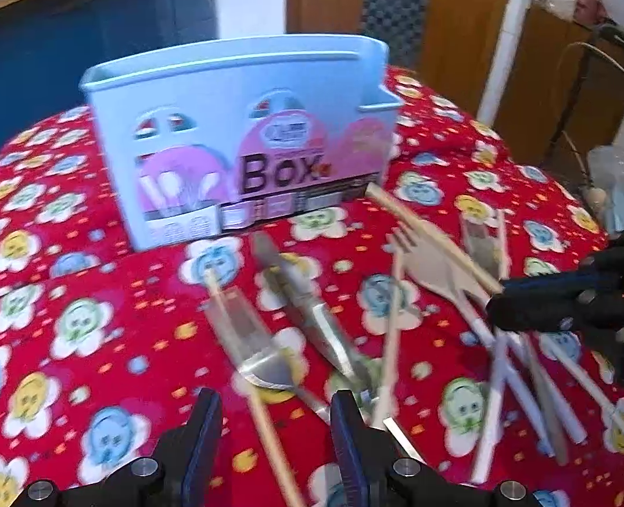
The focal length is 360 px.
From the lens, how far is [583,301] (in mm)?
103

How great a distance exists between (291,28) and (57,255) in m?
1.411

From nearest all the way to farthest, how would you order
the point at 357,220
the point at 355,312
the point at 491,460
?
1. the point at 491,460
2. the point at 355,312
3. the point at 357,220

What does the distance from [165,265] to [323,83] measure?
0.138 meters

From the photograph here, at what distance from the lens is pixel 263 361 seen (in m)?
0.161

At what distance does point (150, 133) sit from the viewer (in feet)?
0.533

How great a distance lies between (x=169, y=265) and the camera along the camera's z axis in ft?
0.654

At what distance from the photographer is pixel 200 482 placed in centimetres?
7.2

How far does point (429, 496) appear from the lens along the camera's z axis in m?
0.057

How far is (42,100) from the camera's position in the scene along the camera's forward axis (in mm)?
528

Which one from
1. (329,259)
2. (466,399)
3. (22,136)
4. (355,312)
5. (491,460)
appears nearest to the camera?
(491,460)

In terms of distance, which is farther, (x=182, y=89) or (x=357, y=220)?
(x=357, y=220)

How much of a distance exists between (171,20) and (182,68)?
3.667 feet

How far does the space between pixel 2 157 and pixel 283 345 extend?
1.351 ft

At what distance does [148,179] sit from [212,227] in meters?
0.054

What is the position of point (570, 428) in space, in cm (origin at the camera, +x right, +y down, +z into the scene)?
(14.5, 8.6, 14.0)

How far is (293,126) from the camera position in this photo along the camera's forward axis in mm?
192

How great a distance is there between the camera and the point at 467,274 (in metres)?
0.202

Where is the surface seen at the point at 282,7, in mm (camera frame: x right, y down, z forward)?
(-91, -1029, 1227)

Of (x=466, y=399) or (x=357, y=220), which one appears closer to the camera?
(x=466, y=399)

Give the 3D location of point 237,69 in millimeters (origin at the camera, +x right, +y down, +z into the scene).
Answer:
(-34, -92, 158)

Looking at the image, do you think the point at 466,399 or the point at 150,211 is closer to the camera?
the point at 466,399

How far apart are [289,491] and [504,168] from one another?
0.331 meters
